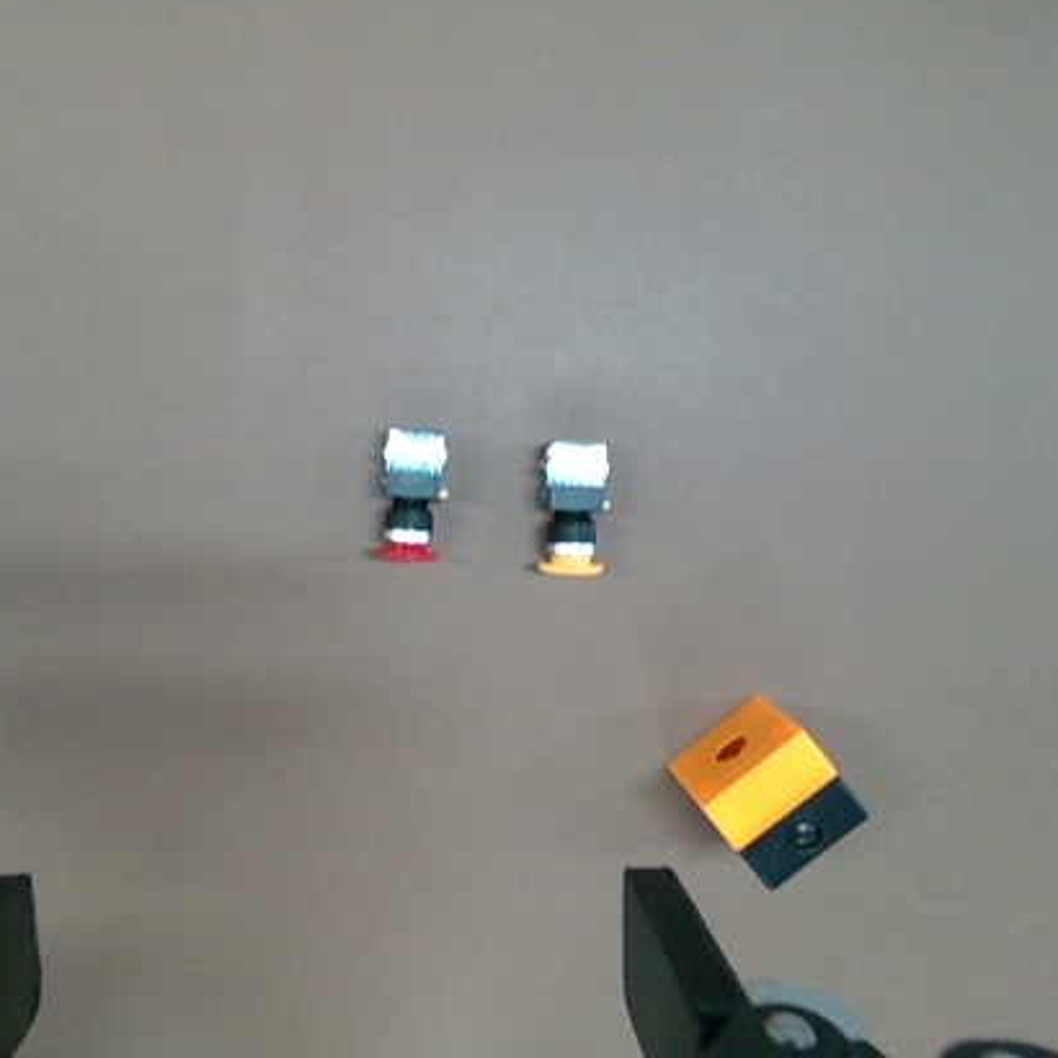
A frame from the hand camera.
The real-world width of the yellow-capped switch is close to 7 cm.
